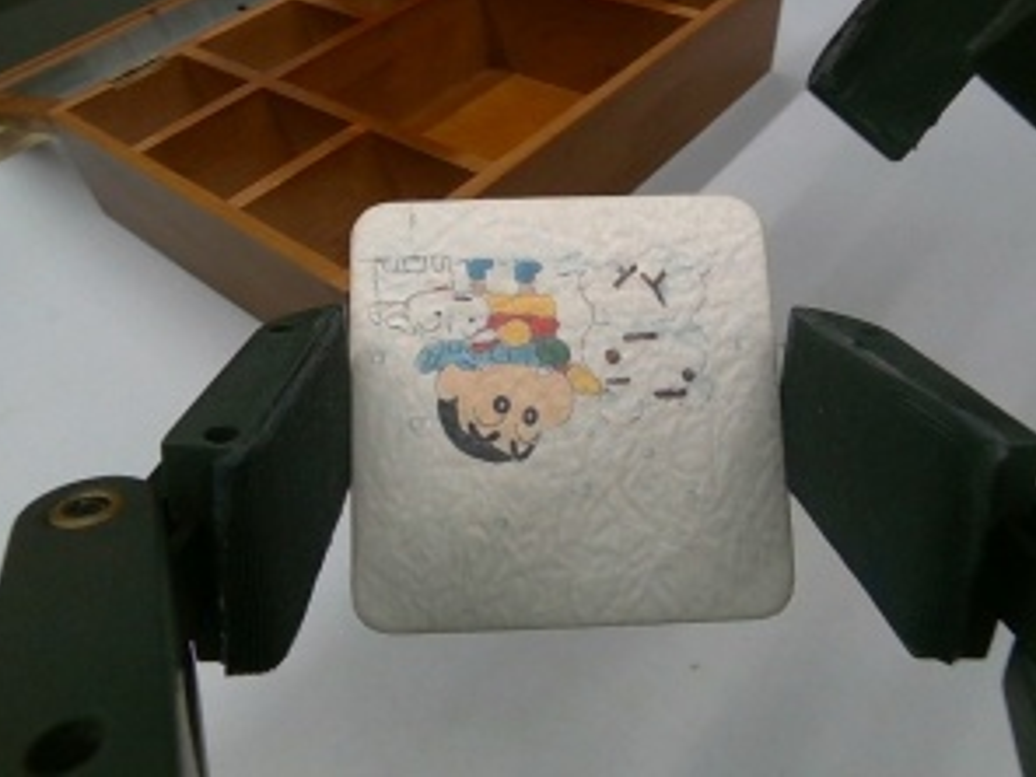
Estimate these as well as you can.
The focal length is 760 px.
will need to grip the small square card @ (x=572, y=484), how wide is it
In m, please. 0.052 m.
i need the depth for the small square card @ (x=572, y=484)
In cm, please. 9.2 cm.
